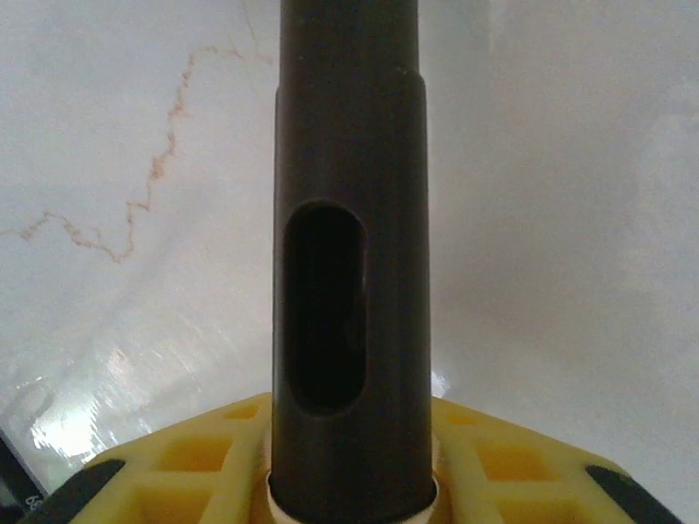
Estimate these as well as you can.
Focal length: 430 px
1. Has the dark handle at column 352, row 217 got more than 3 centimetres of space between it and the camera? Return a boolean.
true
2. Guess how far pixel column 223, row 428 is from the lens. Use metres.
about 0.076 metres
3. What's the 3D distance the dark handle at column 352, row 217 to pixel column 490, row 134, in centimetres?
about 6.6 centimetres
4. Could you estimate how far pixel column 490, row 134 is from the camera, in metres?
about 0.103 metres
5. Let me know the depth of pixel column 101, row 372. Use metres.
about 0.187 metres
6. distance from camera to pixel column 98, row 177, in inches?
about 6.5 inches
